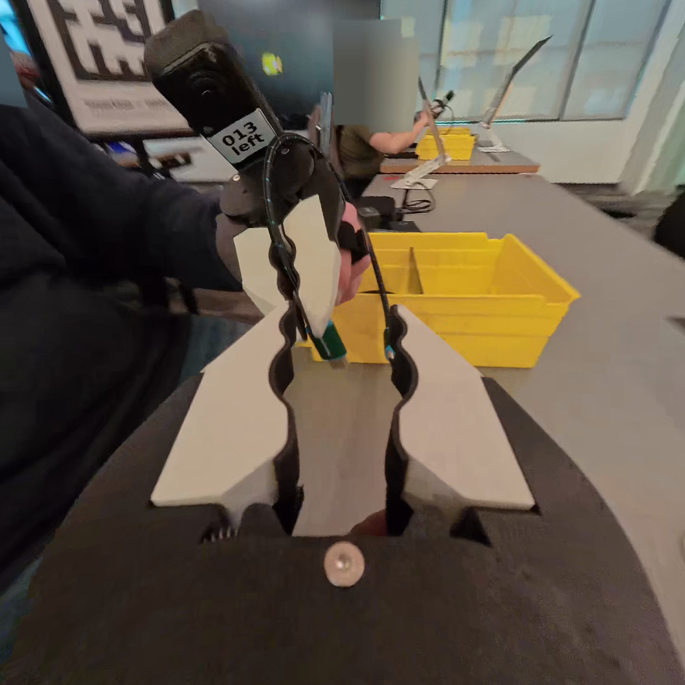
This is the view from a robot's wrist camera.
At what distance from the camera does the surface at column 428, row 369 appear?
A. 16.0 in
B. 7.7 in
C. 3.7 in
C
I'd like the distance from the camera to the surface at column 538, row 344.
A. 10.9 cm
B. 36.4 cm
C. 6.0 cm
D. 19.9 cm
B
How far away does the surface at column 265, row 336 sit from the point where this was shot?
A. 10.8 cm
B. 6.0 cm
A
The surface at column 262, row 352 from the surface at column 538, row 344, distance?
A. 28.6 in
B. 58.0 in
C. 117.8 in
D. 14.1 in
D
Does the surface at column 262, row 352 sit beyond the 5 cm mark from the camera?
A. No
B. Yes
B
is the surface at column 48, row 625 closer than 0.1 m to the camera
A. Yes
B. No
A
